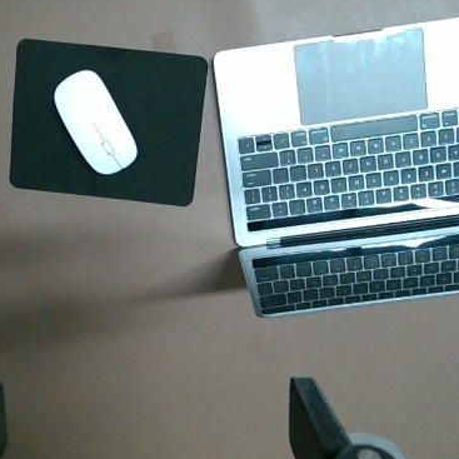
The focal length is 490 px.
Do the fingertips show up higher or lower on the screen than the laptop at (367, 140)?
lower
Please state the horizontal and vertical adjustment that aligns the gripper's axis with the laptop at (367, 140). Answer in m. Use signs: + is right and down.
0.207, -0.103
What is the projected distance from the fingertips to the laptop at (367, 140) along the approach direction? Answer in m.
0.358
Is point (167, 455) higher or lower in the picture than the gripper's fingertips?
lower
